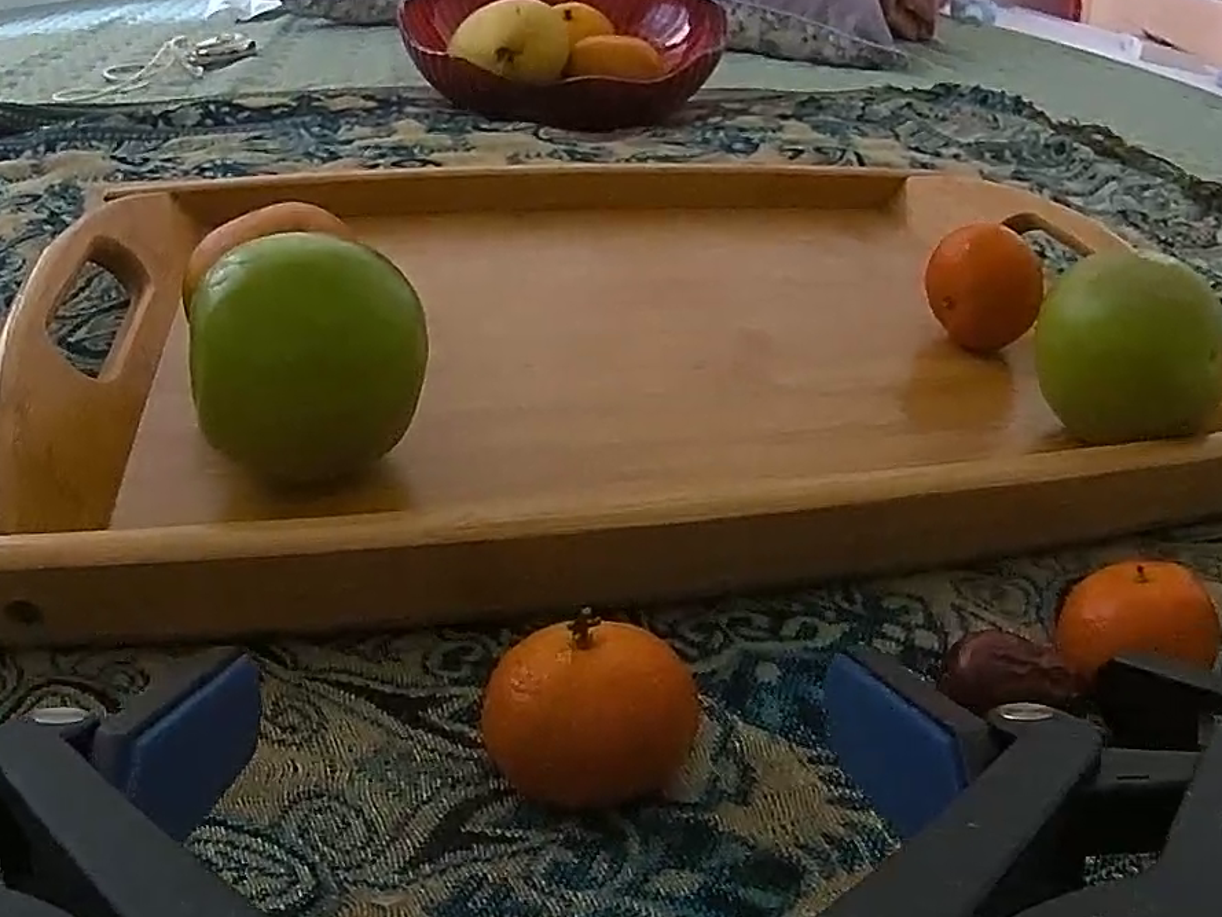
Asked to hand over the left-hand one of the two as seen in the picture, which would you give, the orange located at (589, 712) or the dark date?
the orange
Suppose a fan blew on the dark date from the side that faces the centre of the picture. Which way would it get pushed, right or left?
right
